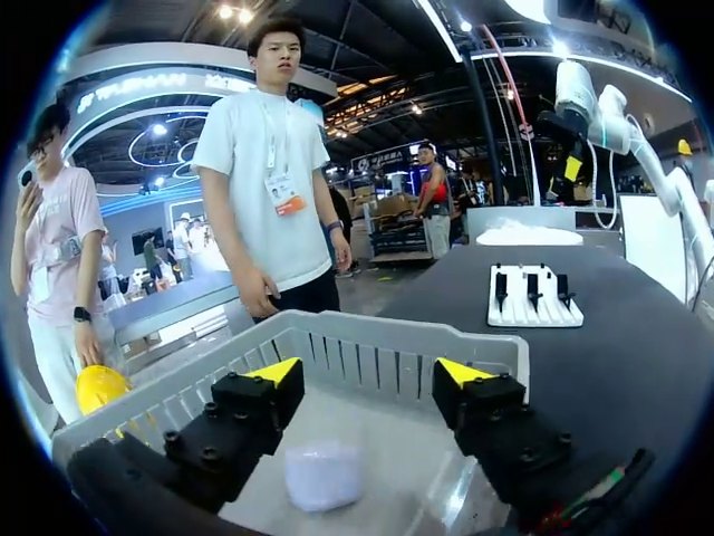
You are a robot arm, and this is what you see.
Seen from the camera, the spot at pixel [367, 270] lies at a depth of 354 cm.
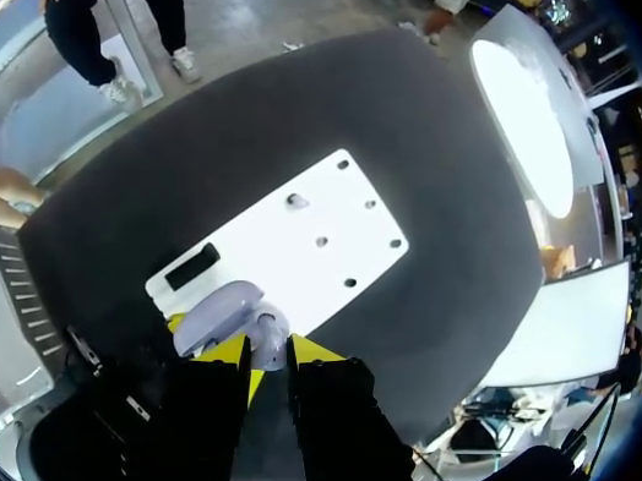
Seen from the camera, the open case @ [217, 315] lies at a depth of 10 cm.
